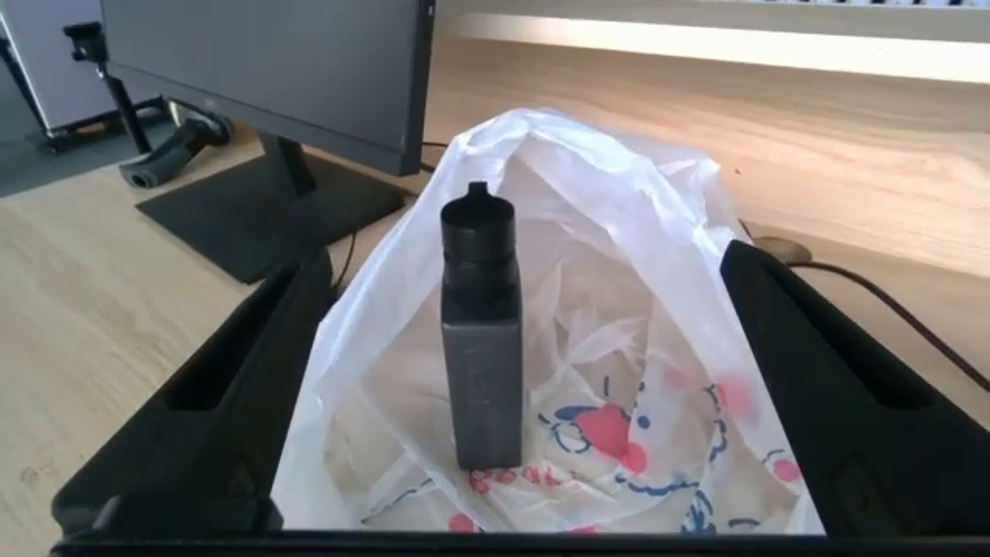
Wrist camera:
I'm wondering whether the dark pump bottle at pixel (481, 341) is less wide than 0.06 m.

Yes

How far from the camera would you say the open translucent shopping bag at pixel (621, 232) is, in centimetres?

28 cm

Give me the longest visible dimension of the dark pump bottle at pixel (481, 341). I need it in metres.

0.14 m

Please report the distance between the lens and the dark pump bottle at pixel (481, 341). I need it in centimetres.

21 cm

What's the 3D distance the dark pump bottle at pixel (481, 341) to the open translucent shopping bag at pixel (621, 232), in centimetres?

12 cm

